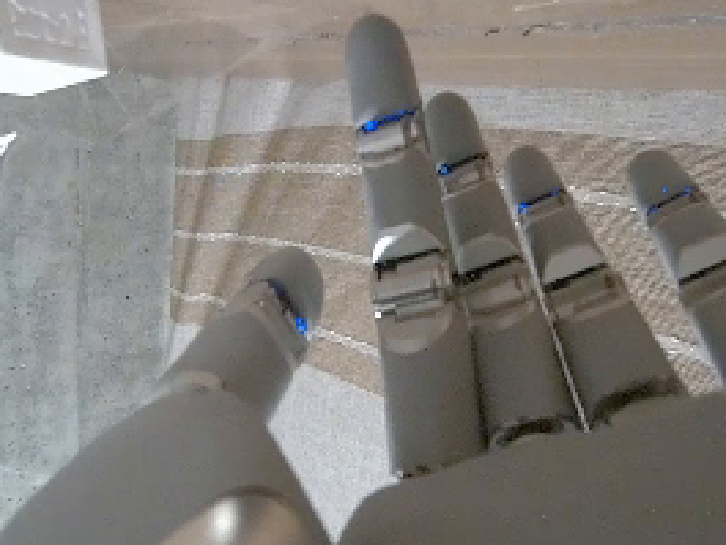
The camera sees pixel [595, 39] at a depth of 361 millimetres.
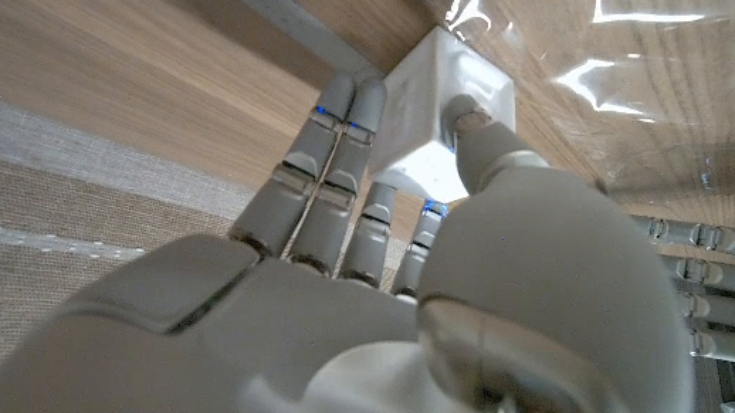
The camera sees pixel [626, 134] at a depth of 178 millimetres.
